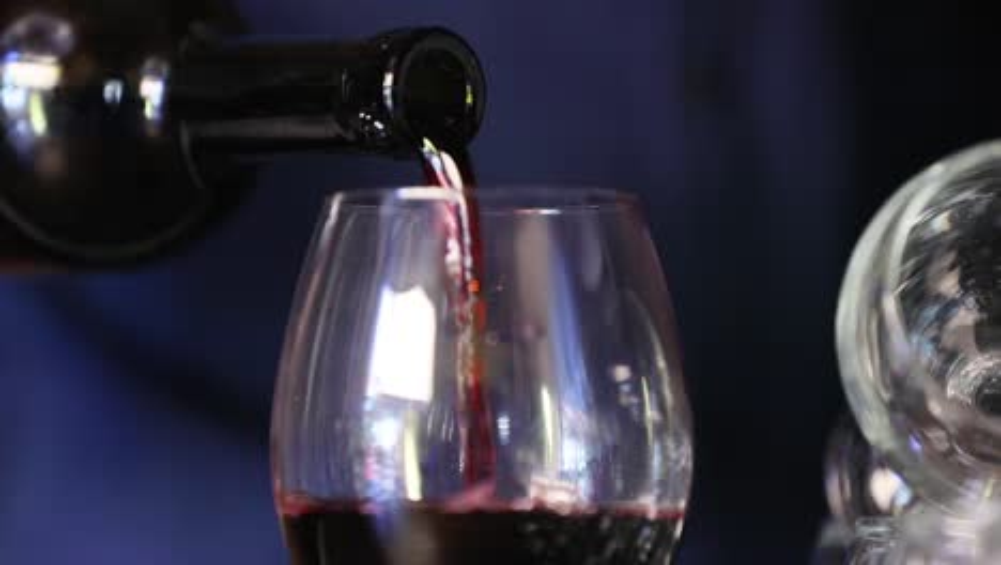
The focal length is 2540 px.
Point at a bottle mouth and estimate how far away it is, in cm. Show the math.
Position in the image: (435, 88)
Opposite edges: (420, 31), (452, 146)
Size in pixels = sqrt((452 - 420)**2 + (146 - 31)**2) = 119 px
Actual size ~ 2.7 cm
Depth = focal length * actual size / size in pixels = 2540 * 2.7 / 119 = 57.6 cm
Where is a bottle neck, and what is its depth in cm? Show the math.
Position in the image: (330, 95)
Opposite edges: (170, 99), (482, 90)
Size in pixels = sqrt((482 - 170)**2 + (99 - 90)**2) = 312 px
Actual size ~ 7.0 cm
Depth = focal length * actual size / size in pixels = 2540 * 7.0 / 312 = 57.0 cm
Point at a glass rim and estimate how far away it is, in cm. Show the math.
Position in the image: (495, 197)
Opposite edges: (328, 197), (638, 200)
Size in pixels = sqrt((638 - 328)**2 + (200 - 197)**2) = 310 px
Actual size ~ 6.7 cm
Depth = focal length * actual size / size in pixels = 2540 * 6.7 / 310 = 54.9 cm
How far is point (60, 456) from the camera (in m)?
0.673
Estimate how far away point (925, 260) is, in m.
0.609
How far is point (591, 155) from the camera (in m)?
0.819
